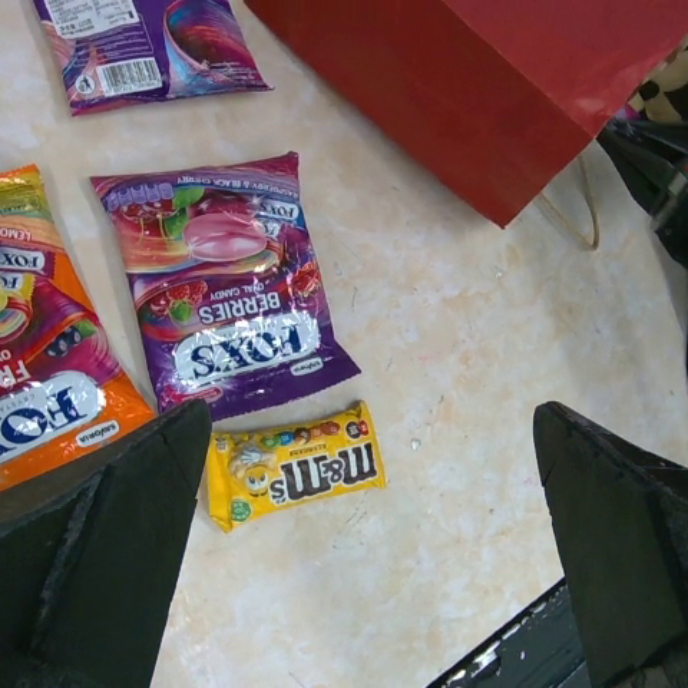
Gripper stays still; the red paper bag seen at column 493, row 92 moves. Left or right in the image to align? left
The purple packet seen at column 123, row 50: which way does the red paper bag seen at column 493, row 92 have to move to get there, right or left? left
